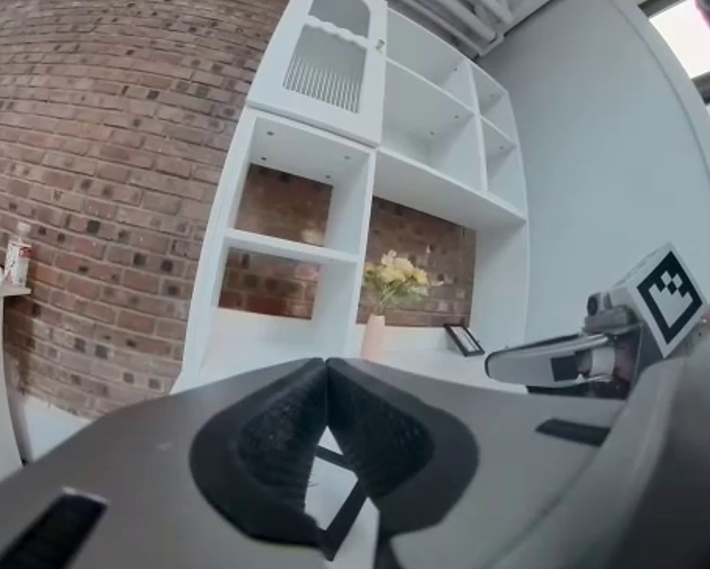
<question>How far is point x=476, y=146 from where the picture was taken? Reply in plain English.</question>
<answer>Its depth is about 65.1 centimeters.</answer>
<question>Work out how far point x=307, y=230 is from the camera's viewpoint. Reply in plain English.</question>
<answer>Its depth is about 71.0 centimeters.</answer>
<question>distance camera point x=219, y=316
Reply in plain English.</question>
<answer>It's about 53.9 centimeters away.</answer>
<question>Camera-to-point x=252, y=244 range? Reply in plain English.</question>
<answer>That's 39.9 centimeters.</answer>
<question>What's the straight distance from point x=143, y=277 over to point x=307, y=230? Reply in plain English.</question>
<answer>My estimate is 50.6 centimeters.</answer>
